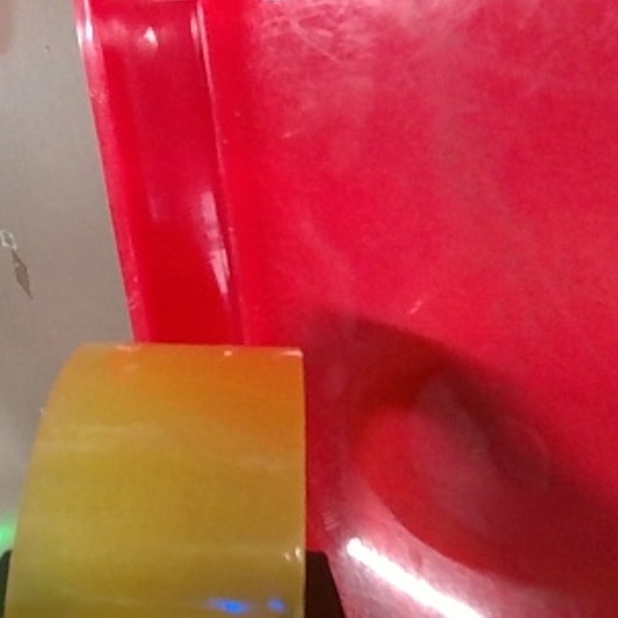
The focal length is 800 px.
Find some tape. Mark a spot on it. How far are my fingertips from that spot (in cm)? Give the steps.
Where the fingertips would meet: pixel (168, 594), depth: about 16.4 cm
Tape: pixel (155, 567), depth: about 12.3 cm
Ahead = object depth - fingertip depth = 12.3 - 16.4 = -4.1 cm
Right of the fingertips: about 0.1 cm
Down from the fingertips: about -1.9 cm
Straight-line distance = sqrt(ahead^2 + right^2 + down^2) = sqrt((-4.1)^2 + 0.1^2 + (-1.9)^2) = 4.5 cm
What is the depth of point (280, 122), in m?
0.21
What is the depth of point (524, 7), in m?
0.13
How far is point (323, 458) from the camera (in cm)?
23.5
